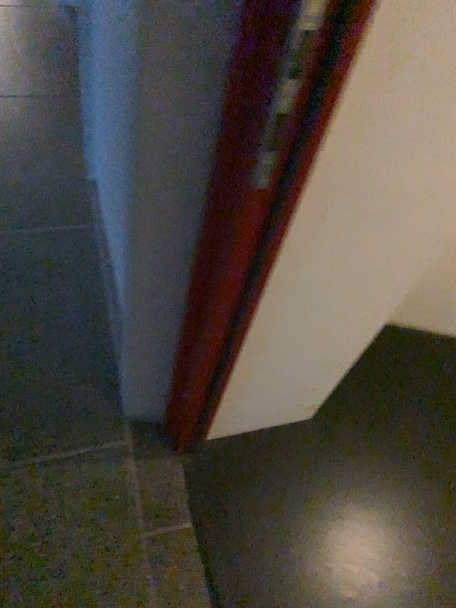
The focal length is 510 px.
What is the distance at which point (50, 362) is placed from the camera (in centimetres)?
134

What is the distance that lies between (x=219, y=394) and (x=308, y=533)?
0.46 metres

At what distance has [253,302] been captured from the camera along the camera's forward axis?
761 millimetres

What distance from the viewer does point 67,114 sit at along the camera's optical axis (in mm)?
1935

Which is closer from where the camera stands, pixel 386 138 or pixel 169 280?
pixel 386 138

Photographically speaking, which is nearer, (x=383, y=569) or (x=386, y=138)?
(x=386, y=138)

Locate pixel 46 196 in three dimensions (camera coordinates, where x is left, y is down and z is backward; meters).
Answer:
(0.60, -0.35, -1.67)

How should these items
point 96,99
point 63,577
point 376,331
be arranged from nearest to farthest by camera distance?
point 376,331
point 63,577
point 96,99

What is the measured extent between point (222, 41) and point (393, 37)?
0.16 meters

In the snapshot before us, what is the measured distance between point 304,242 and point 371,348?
899mm

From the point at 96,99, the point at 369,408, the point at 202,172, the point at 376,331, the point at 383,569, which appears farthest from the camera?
the point at 96,99

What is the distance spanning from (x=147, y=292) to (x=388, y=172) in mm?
443

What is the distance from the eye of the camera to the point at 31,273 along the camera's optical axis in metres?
1.49

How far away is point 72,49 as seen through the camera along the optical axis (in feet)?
7.16

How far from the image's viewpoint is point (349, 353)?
3.45 ft

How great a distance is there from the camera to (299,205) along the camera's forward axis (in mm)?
619

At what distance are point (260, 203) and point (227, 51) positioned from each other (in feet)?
0.58

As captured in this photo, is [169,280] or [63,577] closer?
[169,280]

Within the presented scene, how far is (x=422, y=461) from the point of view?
137cm

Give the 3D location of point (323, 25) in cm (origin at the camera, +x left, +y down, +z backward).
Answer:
(-9, -25, -46)

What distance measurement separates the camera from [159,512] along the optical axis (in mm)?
1176

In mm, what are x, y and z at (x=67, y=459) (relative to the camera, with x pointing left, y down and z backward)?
(378, 366, -1208)

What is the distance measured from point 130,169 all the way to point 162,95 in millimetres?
377
